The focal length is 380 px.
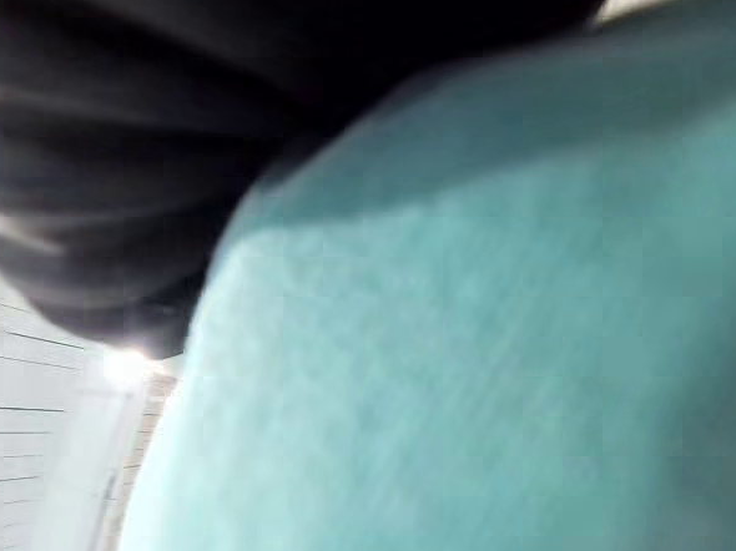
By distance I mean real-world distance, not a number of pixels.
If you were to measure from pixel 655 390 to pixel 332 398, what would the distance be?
52 mm

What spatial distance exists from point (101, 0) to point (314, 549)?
98 millimetres

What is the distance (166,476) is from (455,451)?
0.06 metres

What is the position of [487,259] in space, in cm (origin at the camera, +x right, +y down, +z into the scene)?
(2.2, -0.3, 7.1)

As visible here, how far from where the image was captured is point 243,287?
81 mm

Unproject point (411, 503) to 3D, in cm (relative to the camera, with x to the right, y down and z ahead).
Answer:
(0.7, 4.0, 6.5)

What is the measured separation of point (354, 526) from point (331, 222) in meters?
0.06

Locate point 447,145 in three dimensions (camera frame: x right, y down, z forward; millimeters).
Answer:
(14, -23, 68)

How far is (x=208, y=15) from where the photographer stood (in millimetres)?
66

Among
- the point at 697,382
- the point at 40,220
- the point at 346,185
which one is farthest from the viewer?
the point at 40,220

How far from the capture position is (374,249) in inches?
3.00

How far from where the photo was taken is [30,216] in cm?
10.6

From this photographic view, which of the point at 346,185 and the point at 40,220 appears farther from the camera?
the point at 40,220

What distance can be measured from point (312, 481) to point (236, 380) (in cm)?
2.5

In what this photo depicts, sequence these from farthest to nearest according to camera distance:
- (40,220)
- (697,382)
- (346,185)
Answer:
(40,220), (346,185), (697,382)

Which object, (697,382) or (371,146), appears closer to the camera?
(697,382)

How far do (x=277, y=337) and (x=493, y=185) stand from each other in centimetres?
5.1

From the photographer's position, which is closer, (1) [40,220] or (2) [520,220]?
(2) [520,220]

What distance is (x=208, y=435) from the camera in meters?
0.08

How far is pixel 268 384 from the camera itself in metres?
0.07

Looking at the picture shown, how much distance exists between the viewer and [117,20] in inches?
2.53

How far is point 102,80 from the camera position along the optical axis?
0.227 ft

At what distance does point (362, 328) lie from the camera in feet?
0.24
